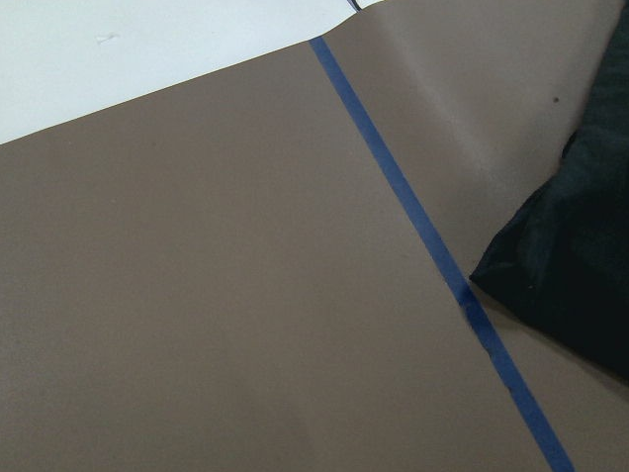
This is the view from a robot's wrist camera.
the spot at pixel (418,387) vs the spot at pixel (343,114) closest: spot at pixel (418,387)
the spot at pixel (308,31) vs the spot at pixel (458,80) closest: spot at pixel (458,80)
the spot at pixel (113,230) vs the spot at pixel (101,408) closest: spot at pixel (101,408)
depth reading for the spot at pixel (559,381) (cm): 22.9
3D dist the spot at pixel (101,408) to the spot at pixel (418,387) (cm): 16.3
